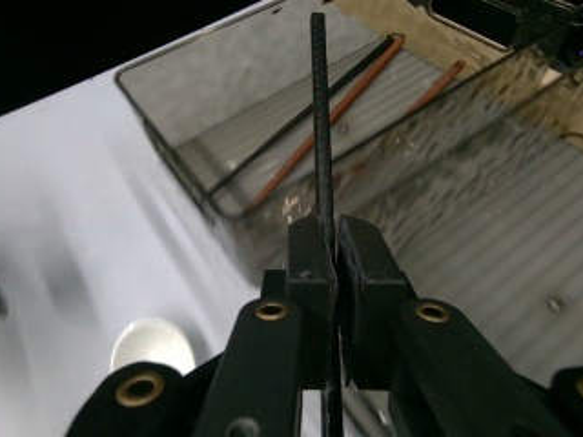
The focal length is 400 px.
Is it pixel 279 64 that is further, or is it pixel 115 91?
pixel 115 91

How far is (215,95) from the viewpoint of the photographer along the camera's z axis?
1.024ft

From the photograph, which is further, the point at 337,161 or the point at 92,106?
the point at 92,106

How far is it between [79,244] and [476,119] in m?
0.281

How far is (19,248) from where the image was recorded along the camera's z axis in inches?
10.94

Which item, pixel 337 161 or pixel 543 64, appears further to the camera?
pixel 543 64

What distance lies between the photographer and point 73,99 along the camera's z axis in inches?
14.74

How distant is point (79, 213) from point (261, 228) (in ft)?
0.574

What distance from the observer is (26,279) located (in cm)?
26.2

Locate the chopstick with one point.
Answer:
(319, 119)

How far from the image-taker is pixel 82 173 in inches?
12.41

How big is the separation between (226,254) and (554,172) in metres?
0.227

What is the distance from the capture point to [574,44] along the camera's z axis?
259mm

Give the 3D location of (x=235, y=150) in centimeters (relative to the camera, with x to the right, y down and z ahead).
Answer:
(-4.4, -5.4, 31.1)

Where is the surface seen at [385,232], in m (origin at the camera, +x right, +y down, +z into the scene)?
(0.050, 0.007, 0.210)

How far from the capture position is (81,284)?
25.5cm

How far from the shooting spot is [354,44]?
1.191ft

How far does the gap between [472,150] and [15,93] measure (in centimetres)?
43.8
